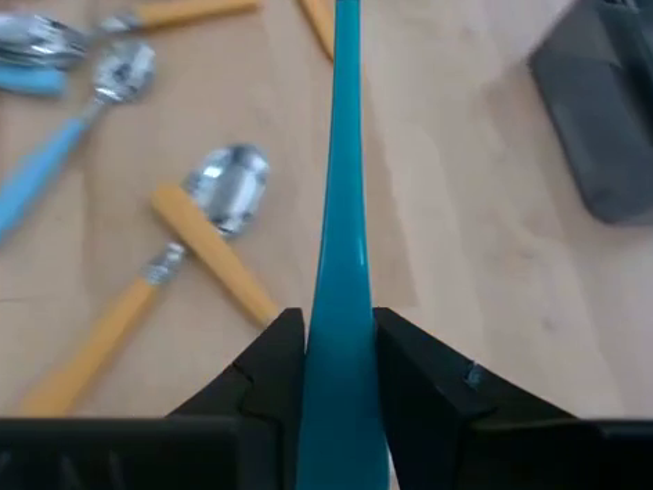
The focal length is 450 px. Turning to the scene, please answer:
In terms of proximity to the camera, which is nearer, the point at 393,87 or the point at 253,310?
the point at 253,310

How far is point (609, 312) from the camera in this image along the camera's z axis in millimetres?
338

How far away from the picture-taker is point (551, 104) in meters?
0.40

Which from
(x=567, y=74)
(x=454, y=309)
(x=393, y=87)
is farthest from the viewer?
(x=567, y=74)

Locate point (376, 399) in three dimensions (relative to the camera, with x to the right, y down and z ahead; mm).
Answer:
(10, 32, 93)

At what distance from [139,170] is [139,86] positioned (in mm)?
56

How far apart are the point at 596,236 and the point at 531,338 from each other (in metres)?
0.12

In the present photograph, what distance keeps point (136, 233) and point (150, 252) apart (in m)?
0.01

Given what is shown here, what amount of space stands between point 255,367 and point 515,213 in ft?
1.02

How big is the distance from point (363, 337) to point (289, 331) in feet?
0.05

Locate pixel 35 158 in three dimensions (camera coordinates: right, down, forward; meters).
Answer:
(-0.153, -0.045, 0.222)

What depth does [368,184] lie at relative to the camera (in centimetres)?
30.3

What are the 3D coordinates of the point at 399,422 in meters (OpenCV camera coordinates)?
(0.013, 0.033, 0.084)

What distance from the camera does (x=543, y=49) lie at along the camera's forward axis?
40.3cm

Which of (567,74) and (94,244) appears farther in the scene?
(567,74)

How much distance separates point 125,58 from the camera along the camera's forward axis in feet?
0.85

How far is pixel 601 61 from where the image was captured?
0.36 metres

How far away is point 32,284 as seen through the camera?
0.679ft

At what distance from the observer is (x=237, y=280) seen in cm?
23.5

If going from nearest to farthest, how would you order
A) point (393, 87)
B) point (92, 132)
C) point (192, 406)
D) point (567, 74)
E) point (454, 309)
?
point (192, 406) → point (92, 132) → point (454, 309) → point (393, 87) → point (567, 74)

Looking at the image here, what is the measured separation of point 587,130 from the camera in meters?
0.37

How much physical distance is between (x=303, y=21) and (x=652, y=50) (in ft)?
1.12
